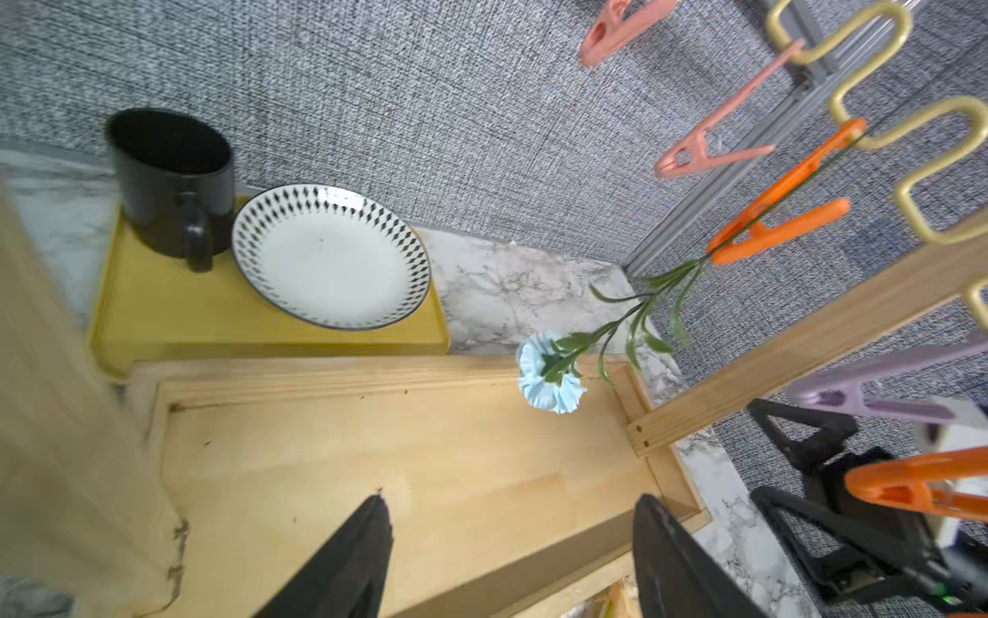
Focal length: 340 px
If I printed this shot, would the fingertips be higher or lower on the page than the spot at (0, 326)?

Lower

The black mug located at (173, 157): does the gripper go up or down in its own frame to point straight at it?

Up

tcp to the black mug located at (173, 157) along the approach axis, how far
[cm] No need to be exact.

28 cm

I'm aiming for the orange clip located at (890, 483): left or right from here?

Right

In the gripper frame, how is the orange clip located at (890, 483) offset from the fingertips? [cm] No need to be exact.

Right 24 cm, then down 10 cm, then forward 8 cm

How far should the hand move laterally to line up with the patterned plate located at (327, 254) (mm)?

Left 212 mm

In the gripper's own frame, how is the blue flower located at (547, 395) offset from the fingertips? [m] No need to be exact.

Right 0.04 m, then down 0.11 m, then forward 0.18 m

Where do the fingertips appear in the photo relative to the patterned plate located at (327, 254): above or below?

Below

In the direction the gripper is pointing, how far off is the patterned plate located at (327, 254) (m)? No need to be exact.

0.34 m

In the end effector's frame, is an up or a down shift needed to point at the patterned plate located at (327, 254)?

Down

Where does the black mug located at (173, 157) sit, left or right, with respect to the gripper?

Left

